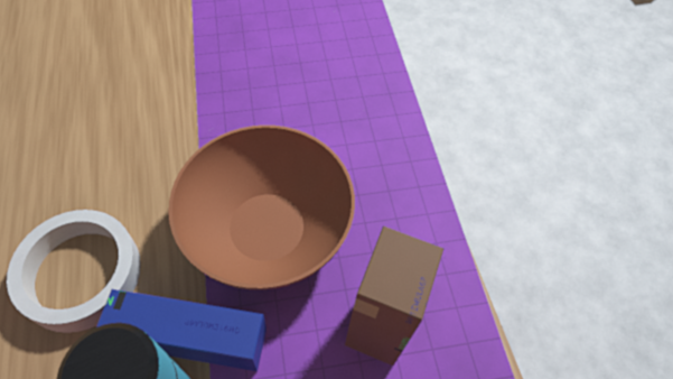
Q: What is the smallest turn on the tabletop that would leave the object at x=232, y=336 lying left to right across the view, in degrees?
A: roughly 8°
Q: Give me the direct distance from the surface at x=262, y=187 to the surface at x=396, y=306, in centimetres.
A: roughly 21 cm
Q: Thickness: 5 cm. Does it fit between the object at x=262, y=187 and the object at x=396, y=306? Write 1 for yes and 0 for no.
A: 0
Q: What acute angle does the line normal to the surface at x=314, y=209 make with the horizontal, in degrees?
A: roughly 51°
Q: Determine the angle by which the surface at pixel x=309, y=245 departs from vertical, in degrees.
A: roughly 51°
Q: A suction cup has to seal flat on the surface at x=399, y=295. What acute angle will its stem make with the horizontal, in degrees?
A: roughly 90°
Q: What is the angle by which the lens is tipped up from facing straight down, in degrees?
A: roughly 31°
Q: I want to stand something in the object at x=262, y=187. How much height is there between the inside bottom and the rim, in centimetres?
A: roughly 5 cm
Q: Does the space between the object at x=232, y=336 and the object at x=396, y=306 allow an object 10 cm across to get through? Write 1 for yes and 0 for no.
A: 0
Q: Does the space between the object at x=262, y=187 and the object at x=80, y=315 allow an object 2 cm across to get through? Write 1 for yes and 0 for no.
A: 1
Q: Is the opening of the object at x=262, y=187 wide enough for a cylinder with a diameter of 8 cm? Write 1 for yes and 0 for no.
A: 1
